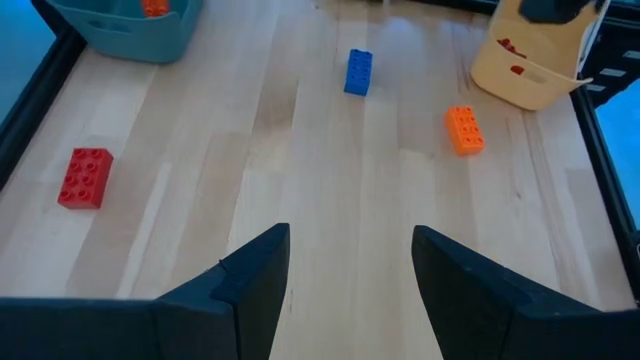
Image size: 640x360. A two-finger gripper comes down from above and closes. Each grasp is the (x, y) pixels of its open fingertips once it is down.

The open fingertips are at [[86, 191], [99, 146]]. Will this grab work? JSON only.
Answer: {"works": false, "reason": "finger_hits_object"}

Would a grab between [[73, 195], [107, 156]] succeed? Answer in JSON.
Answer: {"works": false, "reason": "too_narrow"}

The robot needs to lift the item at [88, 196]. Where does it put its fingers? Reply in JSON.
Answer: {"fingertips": [[54, 178], [122, 183]]}

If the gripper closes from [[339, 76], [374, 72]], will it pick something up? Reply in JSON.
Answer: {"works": true}

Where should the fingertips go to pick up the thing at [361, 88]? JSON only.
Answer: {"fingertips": [[339, 71], [375, 78]]}

